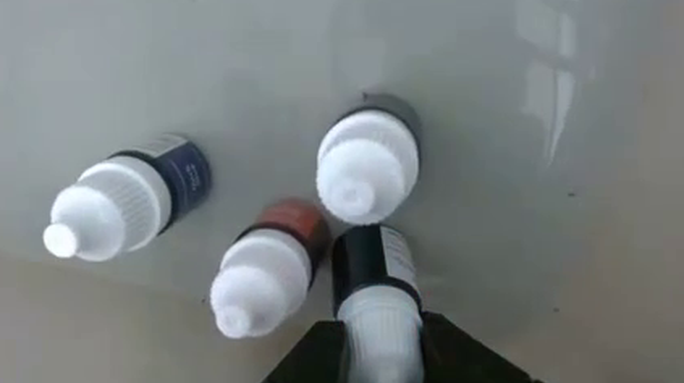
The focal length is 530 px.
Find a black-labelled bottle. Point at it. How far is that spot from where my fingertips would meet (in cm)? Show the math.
Where the fingertips would meet: pixel (379, 334), depth ≈ 10.9 cm
Black-labelled bottle: pixel (379, 306), depth ≈ 9.7 cm
Ahead = object depth - fingertip depth = 9.7 - 10.9 = -1.2 cm
Right of the fingertips ≈ -0.1 cm
Down from the fingertips ≈ -0.7 cm
Straight-line distance = √(ahead² + right² + down²) = √((-1.2)² + (-0.1)² + (-0.7)²) = 1.4 cm
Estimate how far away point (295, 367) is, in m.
0.079
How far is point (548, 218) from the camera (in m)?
0.120
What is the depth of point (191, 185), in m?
0.120
